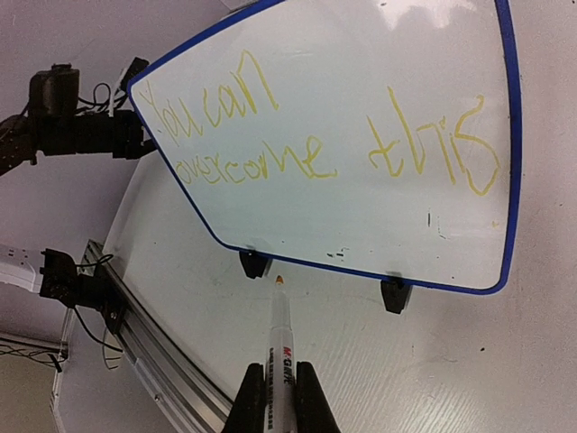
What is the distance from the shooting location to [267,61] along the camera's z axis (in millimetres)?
162

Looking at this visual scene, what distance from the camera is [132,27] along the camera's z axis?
24.01 inches

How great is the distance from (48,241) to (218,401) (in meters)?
0.577

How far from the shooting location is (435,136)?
0.457 ft

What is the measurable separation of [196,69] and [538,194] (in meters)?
0.283

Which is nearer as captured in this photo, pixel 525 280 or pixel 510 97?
pixel 510 97

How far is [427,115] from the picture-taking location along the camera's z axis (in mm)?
134

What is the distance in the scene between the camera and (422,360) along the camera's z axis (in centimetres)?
21.3

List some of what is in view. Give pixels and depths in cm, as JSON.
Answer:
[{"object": "whiteboard", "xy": [343, 54], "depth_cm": 13.6}, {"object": "white marker", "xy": [280, 325], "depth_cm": 11.3}]

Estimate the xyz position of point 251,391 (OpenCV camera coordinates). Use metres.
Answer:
(-0.008, 0.047, 0.074)

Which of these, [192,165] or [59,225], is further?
[59,225]

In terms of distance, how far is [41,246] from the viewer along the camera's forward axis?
22.73 inches

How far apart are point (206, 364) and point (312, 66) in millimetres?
345

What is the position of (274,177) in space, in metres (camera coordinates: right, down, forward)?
(-0.006, -0.029, 0.229)

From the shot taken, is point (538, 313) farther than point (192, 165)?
No

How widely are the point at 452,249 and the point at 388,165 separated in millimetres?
71

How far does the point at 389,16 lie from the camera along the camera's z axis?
4.34 inches

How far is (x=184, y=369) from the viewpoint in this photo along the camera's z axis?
35.3cm
